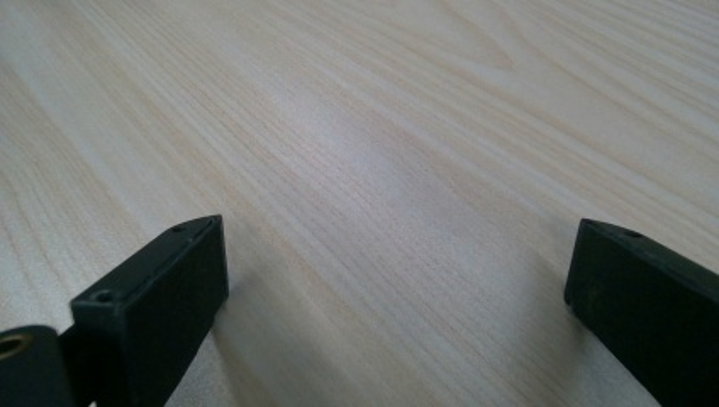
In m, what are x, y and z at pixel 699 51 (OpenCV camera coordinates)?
(0.131, -0.058, 0.142)

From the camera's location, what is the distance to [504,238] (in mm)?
106

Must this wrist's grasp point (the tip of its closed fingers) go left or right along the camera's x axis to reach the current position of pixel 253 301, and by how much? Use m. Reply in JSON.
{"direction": "left", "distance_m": 0.037}

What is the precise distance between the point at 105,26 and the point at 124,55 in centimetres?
2.1

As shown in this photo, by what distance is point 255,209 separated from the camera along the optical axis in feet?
0.36

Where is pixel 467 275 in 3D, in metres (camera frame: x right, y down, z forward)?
(0.030, 0.020, 0.101)

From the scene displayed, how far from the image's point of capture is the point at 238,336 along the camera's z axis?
0.09 meters

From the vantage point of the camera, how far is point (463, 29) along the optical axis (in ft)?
0.48

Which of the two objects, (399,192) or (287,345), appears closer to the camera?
(287,345)

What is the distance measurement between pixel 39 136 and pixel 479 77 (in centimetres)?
15.4

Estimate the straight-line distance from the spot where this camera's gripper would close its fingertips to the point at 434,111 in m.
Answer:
0.04

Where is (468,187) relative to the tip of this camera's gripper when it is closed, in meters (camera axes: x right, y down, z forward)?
(0.025, -0.011, 0.002)

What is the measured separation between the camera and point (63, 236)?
106 millimetres

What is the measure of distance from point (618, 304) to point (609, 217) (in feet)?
0.15

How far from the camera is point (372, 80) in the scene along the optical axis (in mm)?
134

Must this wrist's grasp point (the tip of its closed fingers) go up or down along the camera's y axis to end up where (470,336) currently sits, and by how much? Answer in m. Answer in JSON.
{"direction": "down", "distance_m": 0.028}

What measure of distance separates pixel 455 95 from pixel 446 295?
0.07 m

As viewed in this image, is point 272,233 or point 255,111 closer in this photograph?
point 272,233

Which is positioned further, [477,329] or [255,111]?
[255,111]

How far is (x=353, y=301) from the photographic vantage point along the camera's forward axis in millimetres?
98

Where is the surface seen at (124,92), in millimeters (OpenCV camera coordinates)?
(-84, -40, 131)

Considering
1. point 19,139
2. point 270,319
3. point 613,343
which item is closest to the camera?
point 613,343

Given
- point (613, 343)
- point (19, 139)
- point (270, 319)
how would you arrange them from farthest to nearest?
point (19, 139)
point (270, 319)
point (613, 343)

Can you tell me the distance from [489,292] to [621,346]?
0.104 feet

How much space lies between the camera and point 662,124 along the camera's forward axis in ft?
0.41

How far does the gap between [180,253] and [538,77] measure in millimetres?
133

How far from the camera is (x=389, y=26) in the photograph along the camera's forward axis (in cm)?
14.8
